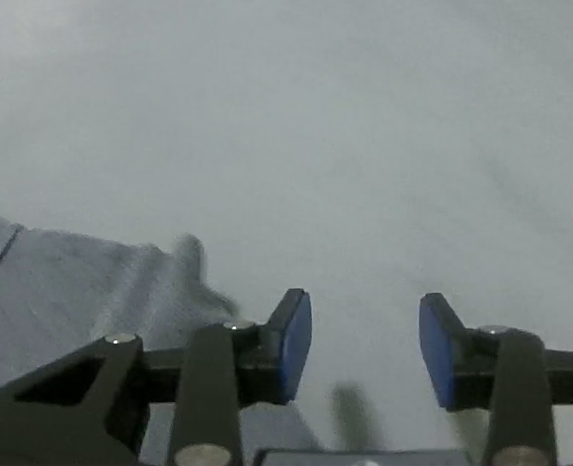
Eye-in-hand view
Question: Please tell me whether the spot at pixel (x=535, y=284) or the spot at pixel (x=261, y=242) is farther from the camera.
Answer: spot at pixel (x=261, y=242)

Question: Guess how far the spot at pixel (x=129, y=274) is from the lens. (Unit: mm) Leave out the unit.
Answer: 229

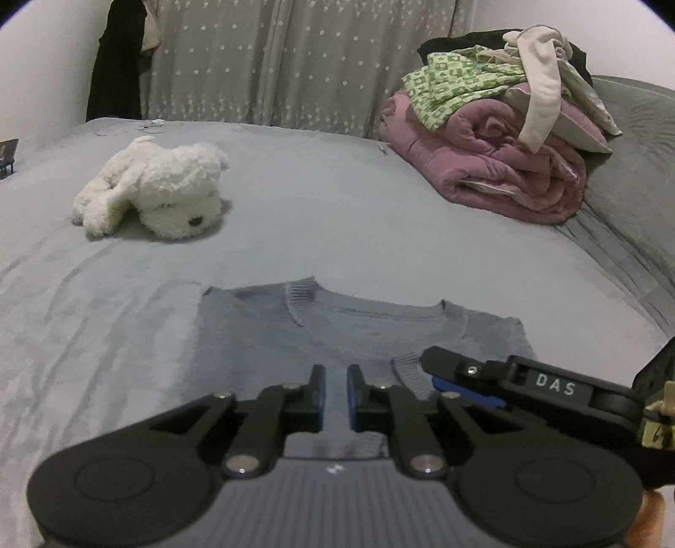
Question: Please tell me whether the spot at pixel (x=290, y=163) or the spot at pixel (x=272, y=312) is farther from the camera.
Answer: spot at pixel (x=290, y=163)

Question: Guess how far the spot at pixel (x=252, y=386) is from the lens. (Unit: mm) Leave out the unit.
Answer: 219

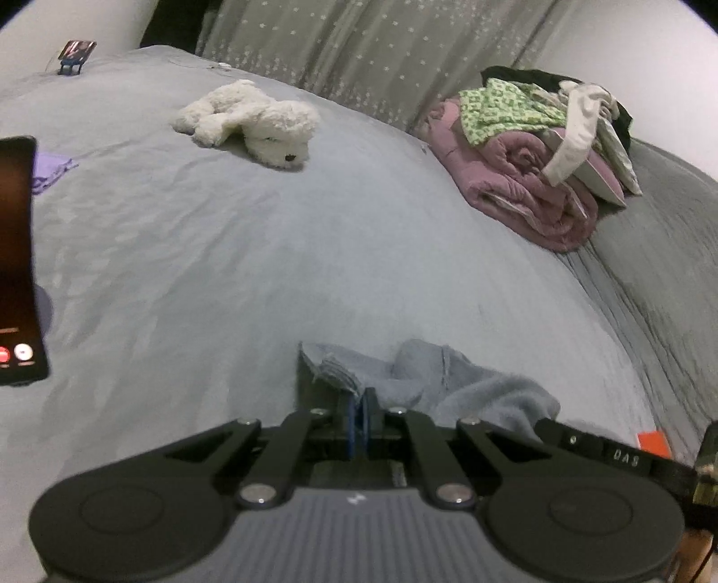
Question: Please tell me whether the spot at pixel (x=630, y=208) or the spot at pixel (x=238, y=276) is farther from the camera.
Answer: spot at pixel (x=630, y=208)

Question: Guess how far the spot at pixel (x=212, y=183) is from the lens. (Unit: mm) Leave out the unit.
Answer: 395

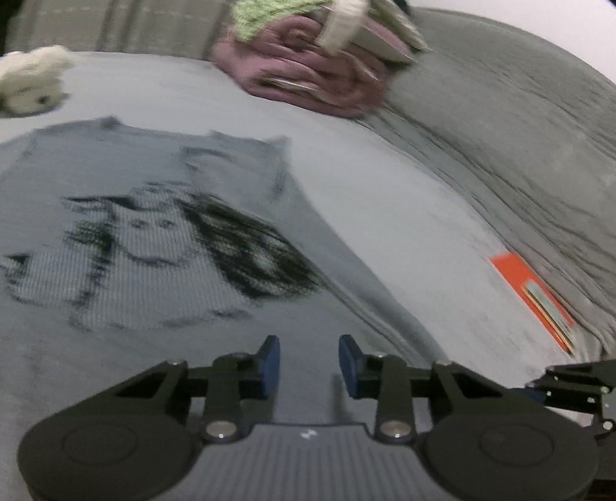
Question: Please tell me whether the spot at pixel (x=327, y=292) or the spot at pixel (x=353, y=140) is farther from the camera.
Answer: spot at pixel (x=353, y=140)

Question: Guess how far the spot at pixel (x=229, y=83) is from the lens. (Unit: mm) Leave out the unit.
Answer: 748

